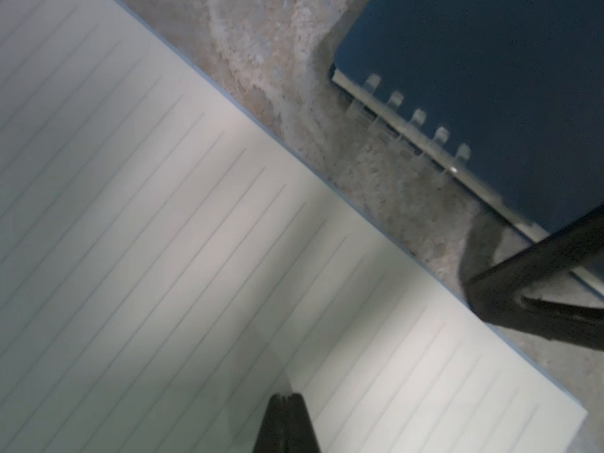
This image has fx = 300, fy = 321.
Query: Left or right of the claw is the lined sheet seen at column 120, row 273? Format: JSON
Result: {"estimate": "left"}
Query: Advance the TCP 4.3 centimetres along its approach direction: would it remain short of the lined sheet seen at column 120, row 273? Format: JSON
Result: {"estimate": false}
